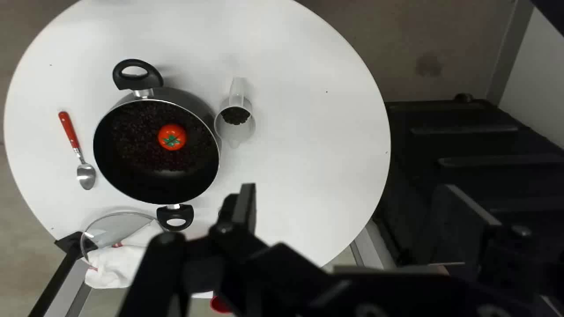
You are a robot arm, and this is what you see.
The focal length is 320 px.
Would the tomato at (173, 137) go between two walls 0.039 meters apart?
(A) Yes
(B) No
(B)
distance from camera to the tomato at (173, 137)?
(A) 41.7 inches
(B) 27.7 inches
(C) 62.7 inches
(B)
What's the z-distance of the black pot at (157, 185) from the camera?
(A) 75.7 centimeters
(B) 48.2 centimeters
(A)
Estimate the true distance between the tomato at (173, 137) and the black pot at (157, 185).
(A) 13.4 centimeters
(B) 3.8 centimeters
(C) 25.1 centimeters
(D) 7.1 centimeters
(A)
